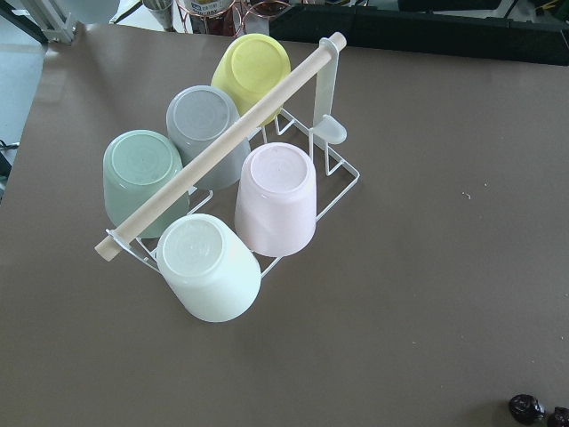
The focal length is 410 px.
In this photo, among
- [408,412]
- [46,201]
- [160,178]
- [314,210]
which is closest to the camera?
[160,178]

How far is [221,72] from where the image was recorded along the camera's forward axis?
34.6cm

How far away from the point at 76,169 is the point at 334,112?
12.43 inches

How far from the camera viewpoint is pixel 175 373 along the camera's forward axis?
42.1cm

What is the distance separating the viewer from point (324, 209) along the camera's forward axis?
0.470 m

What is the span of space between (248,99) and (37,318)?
32.3 cm

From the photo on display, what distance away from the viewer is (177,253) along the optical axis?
0.292 metres

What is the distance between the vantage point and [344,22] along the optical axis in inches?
19.96

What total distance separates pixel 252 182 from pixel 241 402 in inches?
9.30

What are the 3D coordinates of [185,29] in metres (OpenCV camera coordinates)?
(-0.141, -0.263, 0.585)

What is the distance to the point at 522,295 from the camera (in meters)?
0.444

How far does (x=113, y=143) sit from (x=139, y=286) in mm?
188

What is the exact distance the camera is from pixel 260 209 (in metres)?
0.316

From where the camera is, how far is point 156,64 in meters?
0.529

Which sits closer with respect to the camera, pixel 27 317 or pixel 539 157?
pixel 27 317

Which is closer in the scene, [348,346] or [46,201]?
[348,346]

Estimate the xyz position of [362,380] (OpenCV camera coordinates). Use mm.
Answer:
(78, 166, 419)

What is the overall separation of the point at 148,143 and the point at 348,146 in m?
0.255

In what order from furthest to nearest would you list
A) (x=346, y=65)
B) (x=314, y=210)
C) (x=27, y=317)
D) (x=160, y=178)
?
(x=346, y=65)
(x=27, y=317)
(x=314, y=210)
(x=160, y=178)

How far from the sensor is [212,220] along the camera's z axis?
0.303 m

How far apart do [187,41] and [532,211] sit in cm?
47.1

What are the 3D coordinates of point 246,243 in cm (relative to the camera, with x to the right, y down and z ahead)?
(-3.3, 2.4, 36.1)

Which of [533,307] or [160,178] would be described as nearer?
[160,178]
